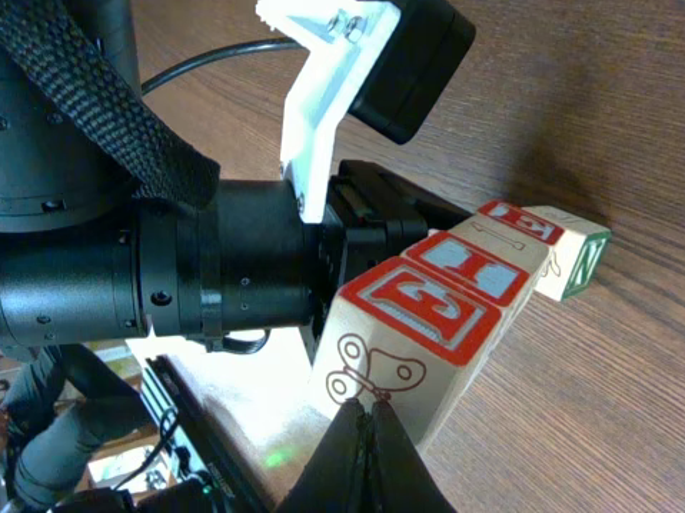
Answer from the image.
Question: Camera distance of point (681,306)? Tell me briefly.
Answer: Approximately 18 cm.

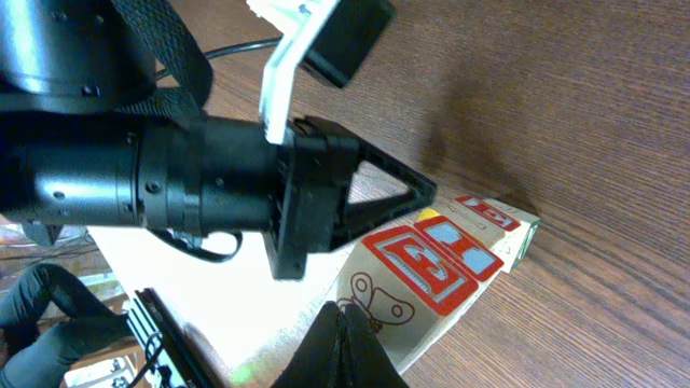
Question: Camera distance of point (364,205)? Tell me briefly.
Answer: Approximately 21 cm.

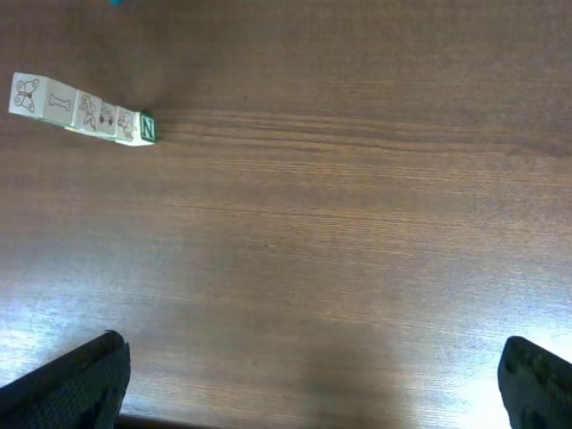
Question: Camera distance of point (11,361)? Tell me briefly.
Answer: Approximately 50 cm.

